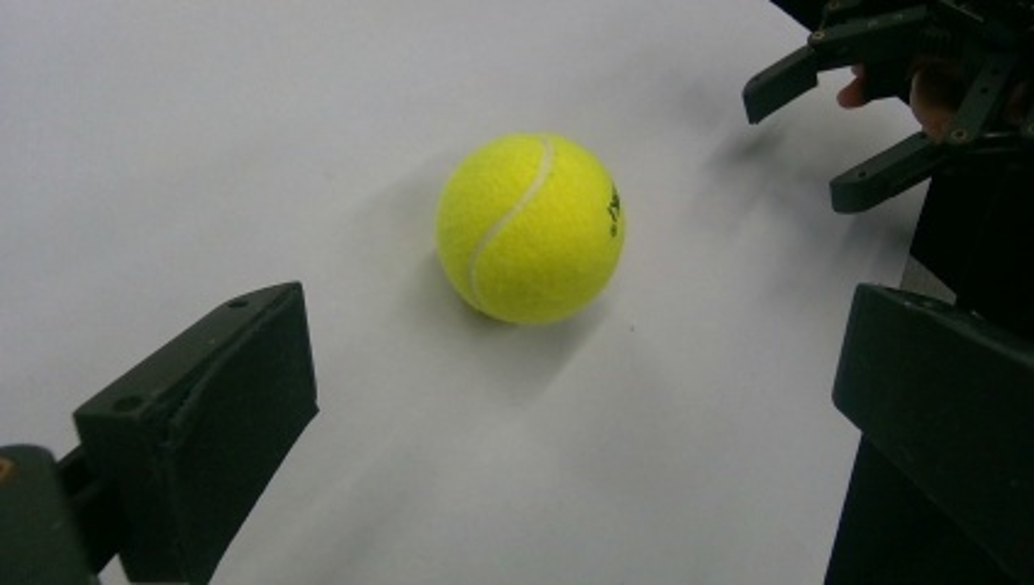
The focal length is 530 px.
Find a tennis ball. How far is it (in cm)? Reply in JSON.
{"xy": [530, 205], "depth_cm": 15.8}
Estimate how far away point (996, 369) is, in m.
0.07
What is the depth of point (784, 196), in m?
0.31
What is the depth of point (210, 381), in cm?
6.6
